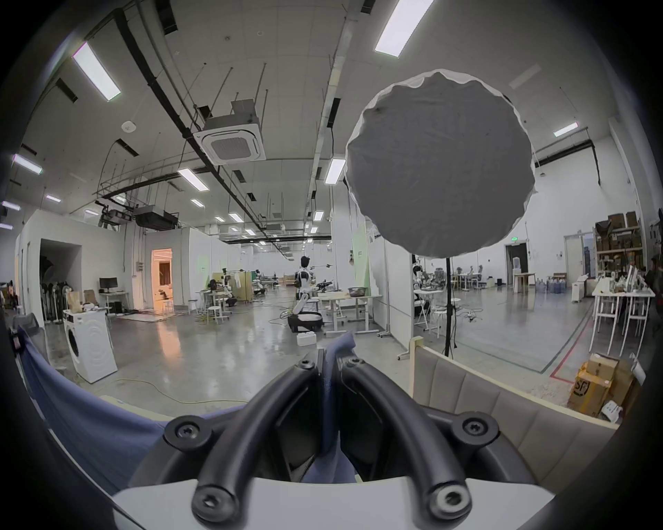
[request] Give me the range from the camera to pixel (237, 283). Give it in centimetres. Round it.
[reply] Approximately 666 cm
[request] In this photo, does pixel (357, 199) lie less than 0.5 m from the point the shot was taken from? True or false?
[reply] False
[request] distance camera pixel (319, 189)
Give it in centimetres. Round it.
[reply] Approximately 716 cm
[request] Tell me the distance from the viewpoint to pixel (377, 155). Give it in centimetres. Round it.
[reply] Approximately 67 cm
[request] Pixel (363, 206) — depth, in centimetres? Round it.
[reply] Approximately 84 cm
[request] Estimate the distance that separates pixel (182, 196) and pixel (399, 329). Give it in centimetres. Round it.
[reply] Approximately 909 cm
